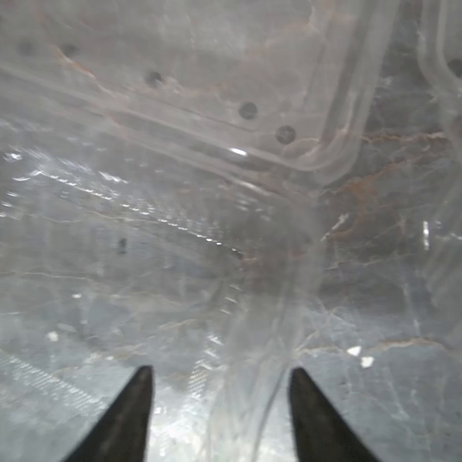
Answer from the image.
With 0.04 m more along my pointing direction, would I still be short of the container @ (72, 255)? Return JSON. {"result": true}
Is the container @ (72, 255) further left than the gripper is? Return JSON. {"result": true}
how far up or down should you move the gripper, in its own frame, to line up on the container @ (72, 255) (m)? Return JSON. Positive means down. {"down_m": -0.015}
